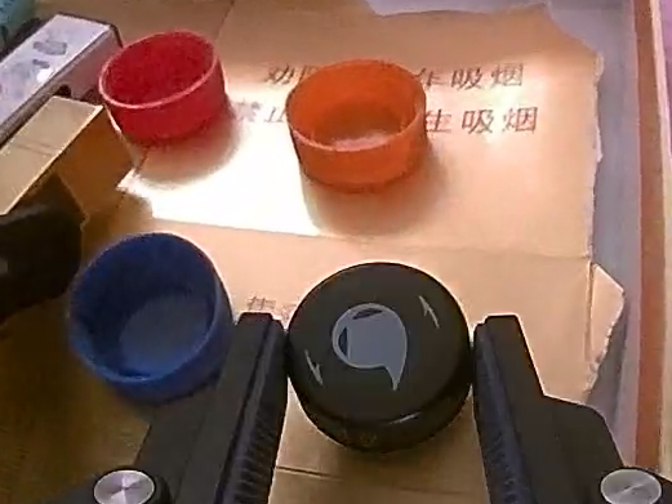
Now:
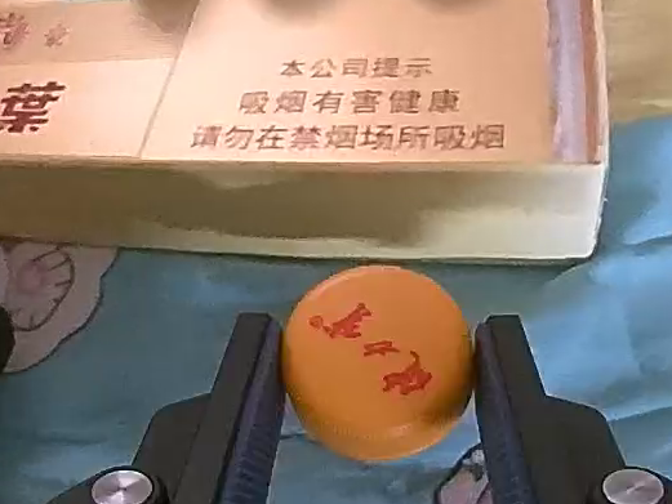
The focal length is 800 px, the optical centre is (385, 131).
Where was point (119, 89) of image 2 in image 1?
out of view
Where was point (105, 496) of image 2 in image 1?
on the gripper
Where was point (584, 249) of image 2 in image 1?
out of view
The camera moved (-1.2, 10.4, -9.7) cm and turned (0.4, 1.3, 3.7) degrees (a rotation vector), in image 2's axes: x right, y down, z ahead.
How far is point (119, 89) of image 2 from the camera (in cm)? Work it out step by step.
Match in image 1: out of view, so can't triangulate
Depth ≈ 21.4 cm
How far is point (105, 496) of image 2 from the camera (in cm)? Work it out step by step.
Match in image 1: it moves with the camera, so can't triangulate
Depth ≈ 7.5 cm
